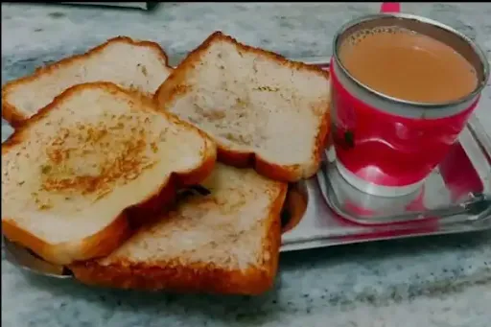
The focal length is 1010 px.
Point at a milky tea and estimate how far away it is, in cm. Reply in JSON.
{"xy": [408, 65], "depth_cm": 49.0}
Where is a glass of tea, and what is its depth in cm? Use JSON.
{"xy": [399, 98], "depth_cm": 46.7}
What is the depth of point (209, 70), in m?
0.550
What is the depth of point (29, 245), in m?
0.447
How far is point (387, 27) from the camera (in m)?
0.513
